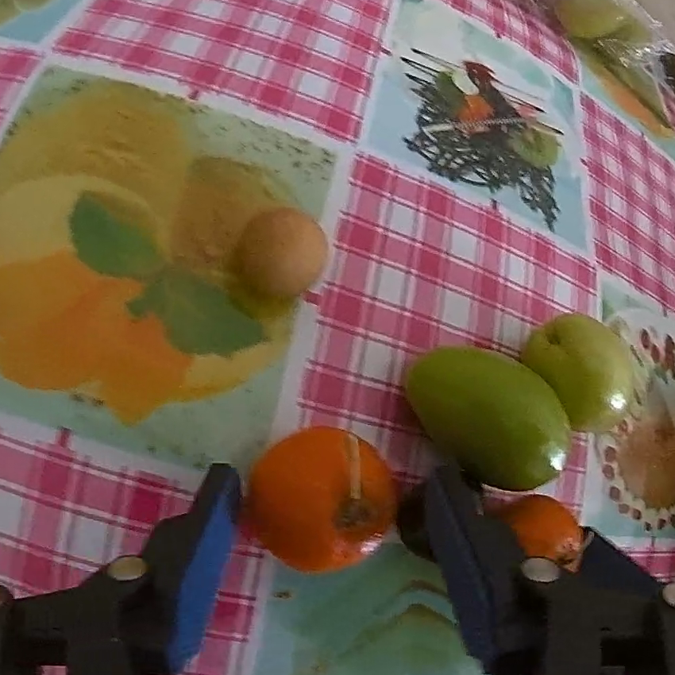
Along the viewing direction, how far away is the orange @ x=304, y=514?
Answer: Around 104 millimeters
How much is the width of the orange @ x=304, y=514?
Answer: Around 35 millimeters
